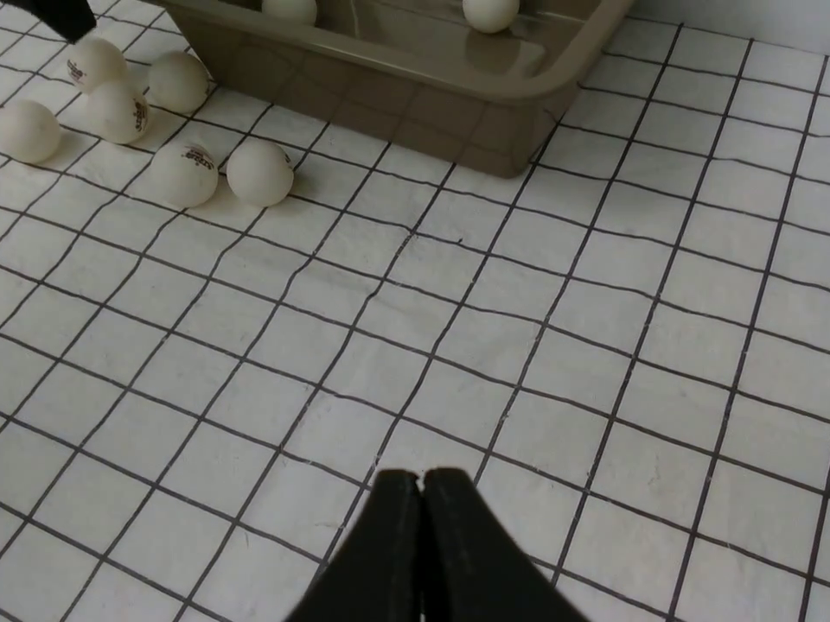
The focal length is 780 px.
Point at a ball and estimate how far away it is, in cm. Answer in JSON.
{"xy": [28, 132], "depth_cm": 53.8}
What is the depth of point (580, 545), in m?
0.353
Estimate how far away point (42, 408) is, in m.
0.430
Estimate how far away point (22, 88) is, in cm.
61.4
